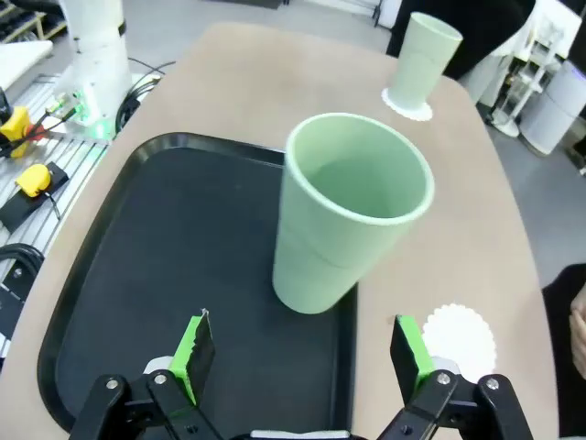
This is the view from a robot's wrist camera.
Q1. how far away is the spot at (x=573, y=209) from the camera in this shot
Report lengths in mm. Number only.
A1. 1974

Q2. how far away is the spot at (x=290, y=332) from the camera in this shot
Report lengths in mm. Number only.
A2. 277

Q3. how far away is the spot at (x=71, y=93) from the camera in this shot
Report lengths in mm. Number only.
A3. 505

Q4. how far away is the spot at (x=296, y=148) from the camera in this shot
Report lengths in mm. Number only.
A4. 187

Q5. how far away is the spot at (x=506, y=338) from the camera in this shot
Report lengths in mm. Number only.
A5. 313

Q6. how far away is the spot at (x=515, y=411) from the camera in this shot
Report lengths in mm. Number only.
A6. 70

